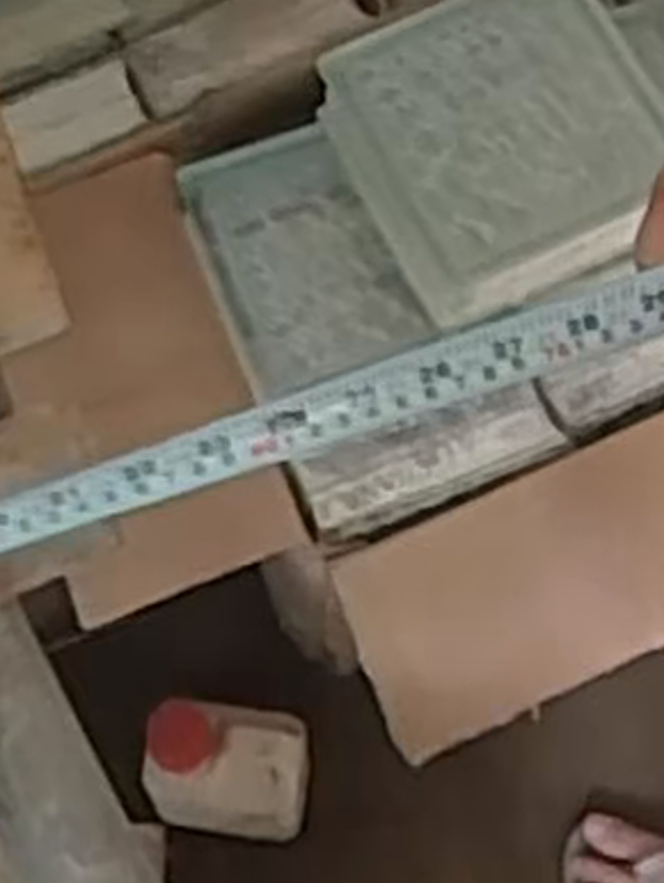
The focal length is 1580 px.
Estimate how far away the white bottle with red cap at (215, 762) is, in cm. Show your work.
Endpoints: (142, 771), (309, 771)
Physical span: about 13.8 cm
Span in pixels = 309 - 142 = 167 px
Distance from the camera = focal length * physical span / span in pixels = 1580 * 13.8 / 167 = 130.6 cm
